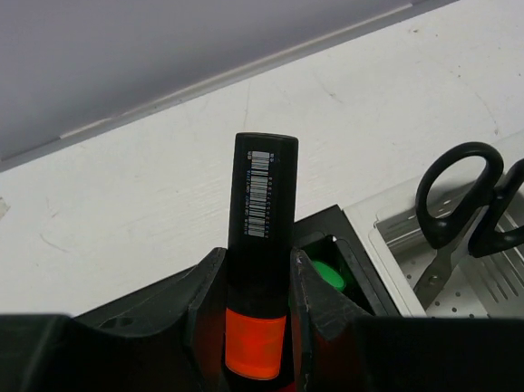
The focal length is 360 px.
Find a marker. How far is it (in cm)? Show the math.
Pixel: (262, 214)
Opposite edges: (252, 379), (266, 134)
Apparent span = √((266 − 252)² + (379 − 134)²) = 245 px
Physical span ≈ 9.5 cm
Depth = focal length × physical span / apparent span = 360 × 9.5 / 245 = 14.0 cm
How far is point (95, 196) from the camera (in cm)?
36.8
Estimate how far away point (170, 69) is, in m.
0.401
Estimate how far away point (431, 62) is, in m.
0.385
